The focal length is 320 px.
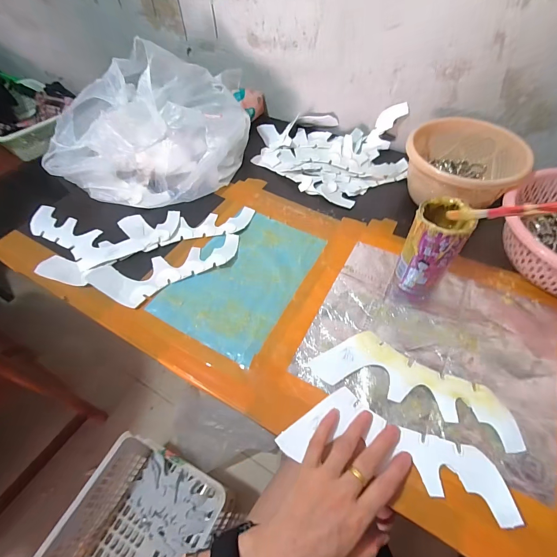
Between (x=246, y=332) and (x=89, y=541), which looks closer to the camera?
(x=246, y=332)

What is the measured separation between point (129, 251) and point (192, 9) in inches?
21.70

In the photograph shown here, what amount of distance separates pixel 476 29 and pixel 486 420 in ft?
1.786

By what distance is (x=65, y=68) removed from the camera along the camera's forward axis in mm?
1029

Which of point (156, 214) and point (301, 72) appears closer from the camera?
point (156, 214)

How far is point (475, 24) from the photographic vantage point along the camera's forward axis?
468mm

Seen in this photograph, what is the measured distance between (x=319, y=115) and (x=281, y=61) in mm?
128

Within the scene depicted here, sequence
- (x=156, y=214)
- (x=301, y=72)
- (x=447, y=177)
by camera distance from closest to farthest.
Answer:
(x=447, y=177) < (x=156, y=214) < (x=301, y=72)

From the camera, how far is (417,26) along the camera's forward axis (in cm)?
50.3

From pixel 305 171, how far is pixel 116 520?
1010 mm

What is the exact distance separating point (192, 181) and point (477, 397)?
519 millimetres

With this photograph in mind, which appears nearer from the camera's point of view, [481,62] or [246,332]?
[246,332]

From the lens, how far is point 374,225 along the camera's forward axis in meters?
0.528

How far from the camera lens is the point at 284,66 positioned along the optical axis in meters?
0.654

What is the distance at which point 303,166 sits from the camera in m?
0.597

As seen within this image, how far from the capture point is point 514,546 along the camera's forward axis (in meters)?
0.286

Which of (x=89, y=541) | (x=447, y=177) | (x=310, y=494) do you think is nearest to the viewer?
(x=310, y=494)

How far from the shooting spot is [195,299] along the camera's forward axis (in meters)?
0.441

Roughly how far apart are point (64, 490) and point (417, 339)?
1.133 m

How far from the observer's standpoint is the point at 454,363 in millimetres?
383

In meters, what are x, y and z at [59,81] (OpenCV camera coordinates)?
(-0.721, -0.648, 1.042)

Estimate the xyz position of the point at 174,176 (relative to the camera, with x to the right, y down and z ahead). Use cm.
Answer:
(-18.2, -18.0, 55.5)

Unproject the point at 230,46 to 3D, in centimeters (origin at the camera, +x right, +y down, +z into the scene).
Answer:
(-10.4, -50.2, 68.4)
